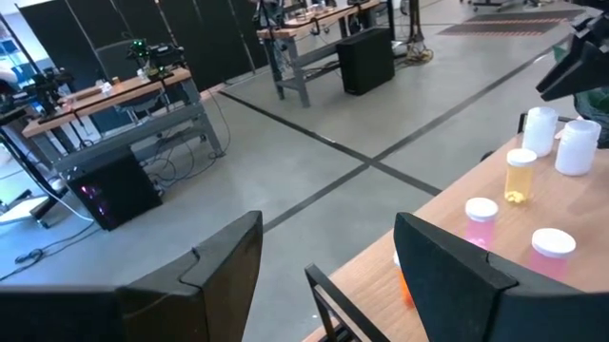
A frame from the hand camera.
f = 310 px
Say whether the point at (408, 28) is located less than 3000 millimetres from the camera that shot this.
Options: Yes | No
No
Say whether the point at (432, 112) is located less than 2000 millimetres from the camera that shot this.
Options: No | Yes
No
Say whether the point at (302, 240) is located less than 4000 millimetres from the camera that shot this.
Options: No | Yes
Yes
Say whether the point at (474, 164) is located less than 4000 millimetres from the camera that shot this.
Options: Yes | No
Yes
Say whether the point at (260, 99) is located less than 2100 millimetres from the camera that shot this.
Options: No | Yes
No
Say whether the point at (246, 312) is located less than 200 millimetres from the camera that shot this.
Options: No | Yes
Yes
